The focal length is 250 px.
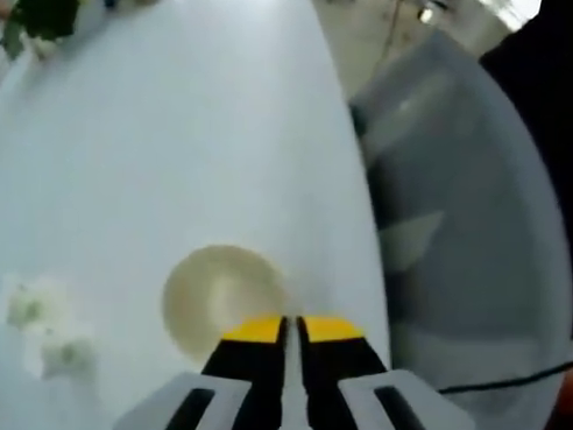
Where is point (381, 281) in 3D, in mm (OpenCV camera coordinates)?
(97, 68, 234)

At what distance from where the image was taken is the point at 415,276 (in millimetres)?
236

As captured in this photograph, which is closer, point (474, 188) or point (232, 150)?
point (474, 188)

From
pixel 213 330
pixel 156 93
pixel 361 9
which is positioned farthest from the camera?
pixel 361 9

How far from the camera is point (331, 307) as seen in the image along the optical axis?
223 mm

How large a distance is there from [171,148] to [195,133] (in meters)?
0.033

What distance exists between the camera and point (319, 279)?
230 mm

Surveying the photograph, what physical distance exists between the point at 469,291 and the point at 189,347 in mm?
240

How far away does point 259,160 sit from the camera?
0.860 ft

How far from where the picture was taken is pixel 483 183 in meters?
0.174

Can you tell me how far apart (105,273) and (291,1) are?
59.3cm

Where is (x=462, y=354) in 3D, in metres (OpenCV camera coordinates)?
(0.179, 0.144, 0.174)

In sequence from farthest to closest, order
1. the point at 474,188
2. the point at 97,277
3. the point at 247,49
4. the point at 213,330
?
the point at 247,49 > the point at 97,277 > the point at 474,188 > the point at 213,330

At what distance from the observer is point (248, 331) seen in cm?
9.7

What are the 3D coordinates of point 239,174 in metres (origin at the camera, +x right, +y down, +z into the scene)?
(-0.050, -0.043, 0.256)

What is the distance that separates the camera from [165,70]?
0.299 meters

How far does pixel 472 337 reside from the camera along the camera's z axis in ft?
0.559

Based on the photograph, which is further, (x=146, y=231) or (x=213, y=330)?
(x=146, y=231)

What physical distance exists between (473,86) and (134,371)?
1.470 feet

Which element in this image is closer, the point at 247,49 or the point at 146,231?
the point at 146,231

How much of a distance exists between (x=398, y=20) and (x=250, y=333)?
110.77 inches

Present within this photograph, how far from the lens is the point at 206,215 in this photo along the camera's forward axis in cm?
24.0

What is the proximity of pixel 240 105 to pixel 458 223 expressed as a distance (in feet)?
0.919
